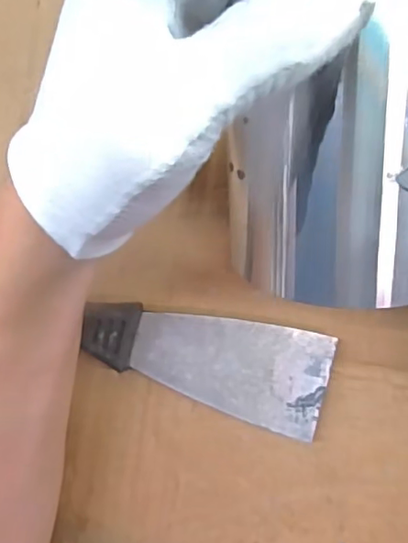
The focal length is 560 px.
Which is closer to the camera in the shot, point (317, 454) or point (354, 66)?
point (354, 66)

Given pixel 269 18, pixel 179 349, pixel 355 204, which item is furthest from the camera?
pixel 179 349

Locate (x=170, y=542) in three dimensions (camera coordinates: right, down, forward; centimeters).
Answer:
(-1.7, 13.1, 28.2)

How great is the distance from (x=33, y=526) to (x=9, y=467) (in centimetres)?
3.5

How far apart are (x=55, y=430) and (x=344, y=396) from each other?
5.36 inches

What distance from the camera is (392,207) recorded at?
189 millimetres

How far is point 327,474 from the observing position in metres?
0.28

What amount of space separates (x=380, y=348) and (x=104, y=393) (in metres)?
0.14

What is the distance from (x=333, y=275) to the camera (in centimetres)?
19.9

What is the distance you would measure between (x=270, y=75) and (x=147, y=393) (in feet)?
0.60

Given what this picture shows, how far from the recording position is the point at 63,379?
0.21 metres

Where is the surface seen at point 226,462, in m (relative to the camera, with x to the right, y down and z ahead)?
(0.010, 0.092, 0.277)

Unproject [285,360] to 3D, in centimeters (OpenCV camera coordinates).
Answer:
(3.8, 4.1, 26.3)

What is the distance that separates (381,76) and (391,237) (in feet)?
0.18

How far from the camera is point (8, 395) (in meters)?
0.20

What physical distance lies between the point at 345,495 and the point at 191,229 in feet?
0.48

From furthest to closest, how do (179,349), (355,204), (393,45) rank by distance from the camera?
(179,349), (355,204), (393,45)

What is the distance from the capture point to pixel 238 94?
0.13 meters

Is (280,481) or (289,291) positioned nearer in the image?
(289,291)

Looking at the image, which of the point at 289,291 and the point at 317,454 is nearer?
the point at 289,291

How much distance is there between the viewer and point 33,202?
6.63 inches

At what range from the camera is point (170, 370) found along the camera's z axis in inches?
10.53

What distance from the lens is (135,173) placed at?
0.14 metres
